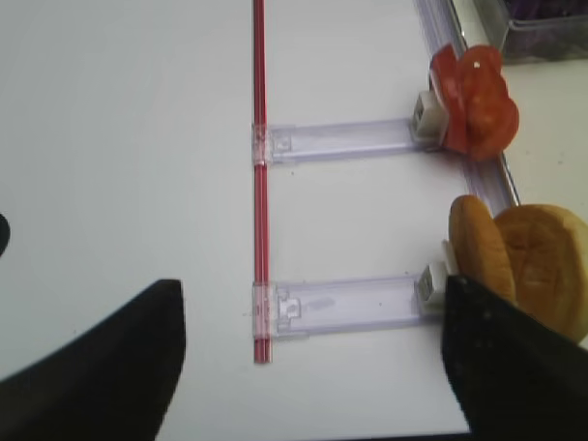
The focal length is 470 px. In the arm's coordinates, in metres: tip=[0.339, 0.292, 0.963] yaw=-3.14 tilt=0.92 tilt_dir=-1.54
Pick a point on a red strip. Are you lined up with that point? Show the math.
Red strip: at (261, 204)
Spot straight below the gripper: (319, 415)
Error right in the image ~ -0.043 m
Error up in the image ~ 0.150 m
Image right, in the arm's axes = (cos(yaw), sin(yaw)) = (cos(-3.14), sin(-3.14)) = (-1.000, -0.002)
Image up, in the arm's axes = (-sin(yaw), cos(yaw)) = (0.002, -1.000)
Move = error right * image right + error up * image up = -0.043 * (-1.000, -0.002) + 0.150 * (0.002, -1.000) = (0.043, -0.150) m
Target = tip + move = (0.339, 0.292) + (0.043, -0.150) = (0.382, 0.142) m
Length of the move = sqrt(0.043**2 + (-0.150)**2) = 0.156 m
Lined up (within 0.02 m)? 0.156 >= 0.02, so no
